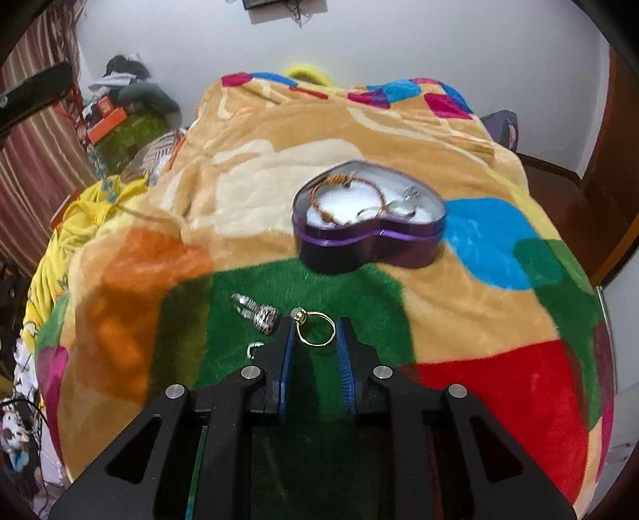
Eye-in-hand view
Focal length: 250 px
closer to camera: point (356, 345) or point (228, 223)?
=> That would be point (356, 345).
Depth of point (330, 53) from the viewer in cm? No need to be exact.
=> Close to 94 centimetres.
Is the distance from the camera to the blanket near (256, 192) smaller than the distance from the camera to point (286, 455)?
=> No.
